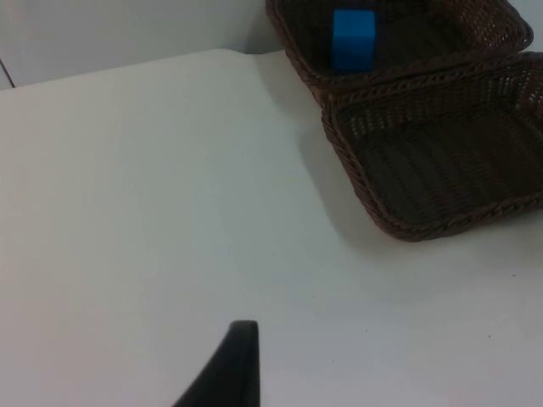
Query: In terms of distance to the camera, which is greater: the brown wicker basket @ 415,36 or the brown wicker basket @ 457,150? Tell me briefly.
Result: The brown wicker basket @ 415,36 is further.
